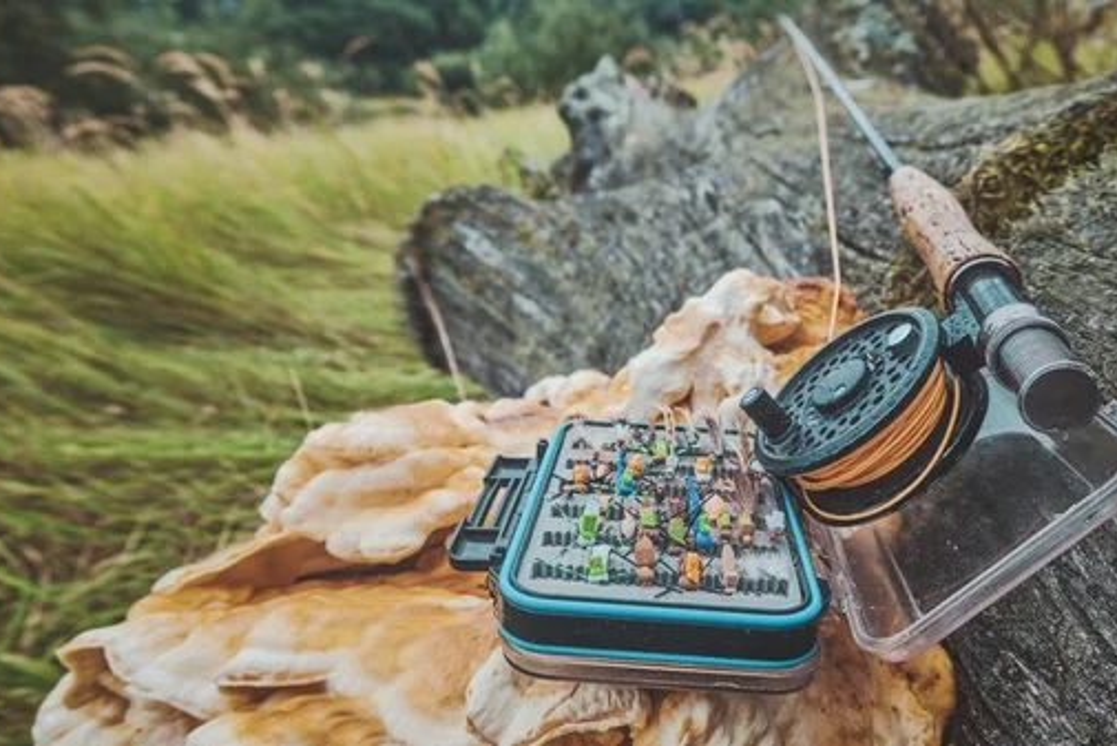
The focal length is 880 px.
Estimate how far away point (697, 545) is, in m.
0.250
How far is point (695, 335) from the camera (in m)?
0.349
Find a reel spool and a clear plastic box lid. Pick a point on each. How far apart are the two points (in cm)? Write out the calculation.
Reel spool: at (868, 419), depth ≈ 24.2 cm
Clear plastic box lid: at (980, 527), depth ≈ 26.2 cm
Gap in the image plane ≈ 5.2 cm
Depth gap = 26.2 − 24.2 = 2.0 cm
Straight-line distance = √(gap in the image plane² + depth gap²) = √(5.2² + 2.0²) = 5.6 cm
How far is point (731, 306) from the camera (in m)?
0.353
